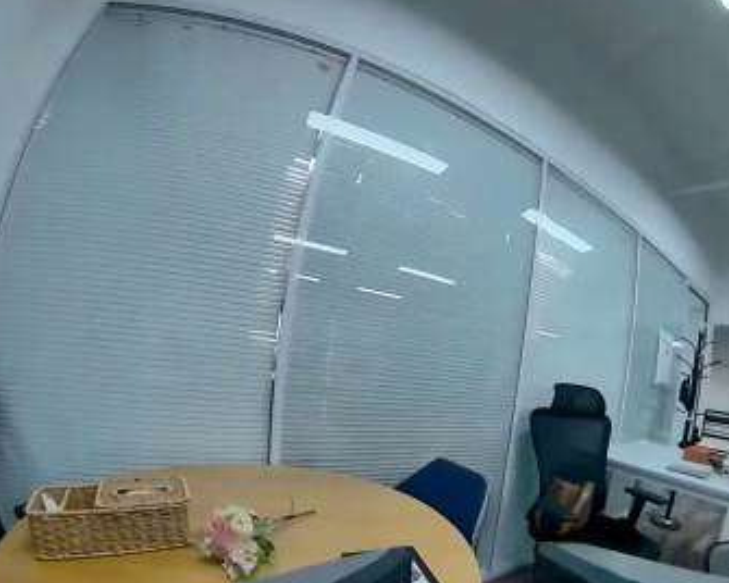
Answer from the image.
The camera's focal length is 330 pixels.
From where the picture was taken, pixel (495, 312) is about 1.4 metres away.
Pixel (610, 166) sits 1.8 metres from the camera.
Pixel (257, 194) is at a depth of 1.2 metres.
In the depth comparison of pixel (629, 301) and pixel (266, 477), the closer one is pixel (266, 477).
The depth of pixel (405, 244) is 1.3 metres.
In this image, the depth of pixel (484, 510) is roughly 0.7 metres.
